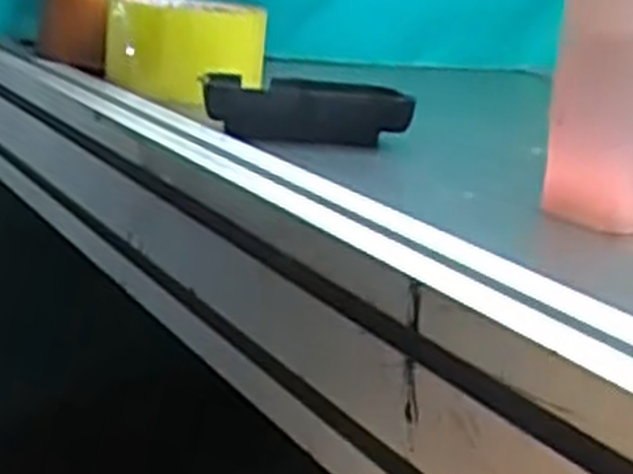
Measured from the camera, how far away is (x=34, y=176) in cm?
57.4

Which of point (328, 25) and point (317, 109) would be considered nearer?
point (317, 109)

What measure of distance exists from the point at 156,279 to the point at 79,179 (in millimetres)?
108

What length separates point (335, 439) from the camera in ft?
1.037

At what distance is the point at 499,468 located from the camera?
0.253 meters

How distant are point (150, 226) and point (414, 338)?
0.199 metres

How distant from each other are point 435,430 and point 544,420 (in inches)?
1.75

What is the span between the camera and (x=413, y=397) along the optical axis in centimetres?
28.1

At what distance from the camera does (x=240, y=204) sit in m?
0.358

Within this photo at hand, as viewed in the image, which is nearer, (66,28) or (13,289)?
(66,28)

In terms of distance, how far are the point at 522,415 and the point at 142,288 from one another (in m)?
0.241

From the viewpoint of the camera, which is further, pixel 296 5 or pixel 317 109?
pixel 296 5

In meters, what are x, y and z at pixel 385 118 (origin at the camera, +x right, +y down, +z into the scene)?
(0.035, -0.060, 0.494)

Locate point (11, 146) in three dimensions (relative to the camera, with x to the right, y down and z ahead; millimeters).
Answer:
(-191, -57, 612)

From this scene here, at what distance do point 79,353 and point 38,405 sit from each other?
6.6cm

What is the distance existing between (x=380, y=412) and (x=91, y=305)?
43.6cm

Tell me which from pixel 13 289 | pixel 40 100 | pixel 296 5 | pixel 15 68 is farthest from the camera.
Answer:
pixel 296 5

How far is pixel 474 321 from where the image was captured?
0.258 m

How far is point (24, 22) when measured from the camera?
2.262ft

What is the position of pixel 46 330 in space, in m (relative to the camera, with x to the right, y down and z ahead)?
(-0.198, 0.069, 0.715)

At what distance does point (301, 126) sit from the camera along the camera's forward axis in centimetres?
49.4

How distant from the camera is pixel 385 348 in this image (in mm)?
292

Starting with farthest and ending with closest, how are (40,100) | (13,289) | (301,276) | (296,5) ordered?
(296,5) → (13,289) → (40,100) → (301,276)
